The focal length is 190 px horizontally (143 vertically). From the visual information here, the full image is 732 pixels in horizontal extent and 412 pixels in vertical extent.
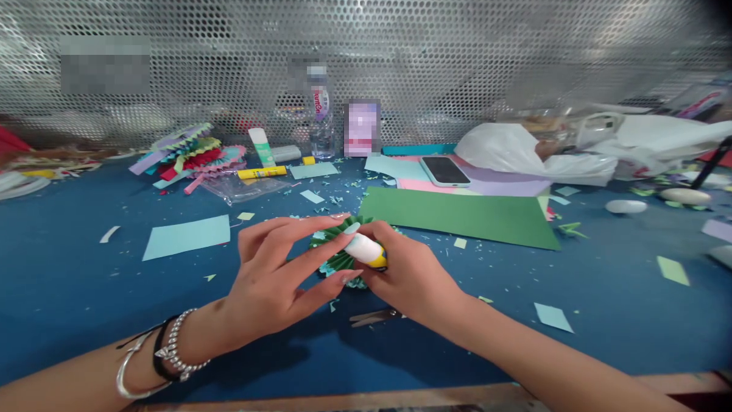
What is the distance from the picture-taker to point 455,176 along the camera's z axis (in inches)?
17.91

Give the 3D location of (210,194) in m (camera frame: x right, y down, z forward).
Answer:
(-0.310, -0.032, 0.343)

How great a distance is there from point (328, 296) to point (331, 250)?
4.1 cm

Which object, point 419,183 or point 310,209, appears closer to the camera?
point 310,209

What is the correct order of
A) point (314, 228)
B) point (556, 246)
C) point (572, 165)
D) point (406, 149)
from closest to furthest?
point (314, 228), point (556, 246), point (572, 165), point (406, 149)

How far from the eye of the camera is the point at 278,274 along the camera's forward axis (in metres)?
0.116

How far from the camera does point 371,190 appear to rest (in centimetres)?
39.9

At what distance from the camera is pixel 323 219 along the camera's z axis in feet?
0.427

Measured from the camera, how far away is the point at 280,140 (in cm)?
53.5

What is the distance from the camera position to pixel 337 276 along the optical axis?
131mm

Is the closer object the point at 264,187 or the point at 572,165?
the point at 264,187

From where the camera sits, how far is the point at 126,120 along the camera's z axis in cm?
53.8

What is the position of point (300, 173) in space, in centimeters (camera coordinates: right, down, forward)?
(-15.6, -10.1, 43.4)

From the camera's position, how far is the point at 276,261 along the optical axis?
0.118 meters

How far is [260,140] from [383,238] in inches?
15.15

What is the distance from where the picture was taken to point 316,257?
0.128m

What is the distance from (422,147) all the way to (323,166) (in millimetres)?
299

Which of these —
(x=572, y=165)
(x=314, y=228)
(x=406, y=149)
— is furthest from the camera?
(x=406, y=149)

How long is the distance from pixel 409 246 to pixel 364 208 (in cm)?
19.5

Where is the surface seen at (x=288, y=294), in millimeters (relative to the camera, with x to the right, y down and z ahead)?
(-52, 78, 118)

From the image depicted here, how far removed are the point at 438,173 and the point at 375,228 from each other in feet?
1.148

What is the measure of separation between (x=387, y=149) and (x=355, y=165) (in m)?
0.139
